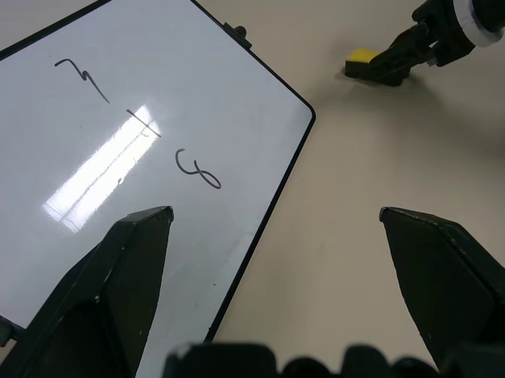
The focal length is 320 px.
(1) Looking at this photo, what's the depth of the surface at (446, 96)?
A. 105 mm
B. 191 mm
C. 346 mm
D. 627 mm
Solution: C. 346 mm
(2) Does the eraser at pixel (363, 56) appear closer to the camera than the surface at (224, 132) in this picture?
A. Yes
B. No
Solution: B. No
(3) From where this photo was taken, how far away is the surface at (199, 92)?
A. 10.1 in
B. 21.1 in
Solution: A. 10.1 in
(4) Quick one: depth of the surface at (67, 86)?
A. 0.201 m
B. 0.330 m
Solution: A. 0.201 m
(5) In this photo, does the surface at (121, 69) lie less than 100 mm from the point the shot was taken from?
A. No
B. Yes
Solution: A. No
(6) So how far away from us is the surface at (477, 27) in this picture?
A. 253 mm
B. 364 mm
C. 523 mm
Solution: A. 253 mm
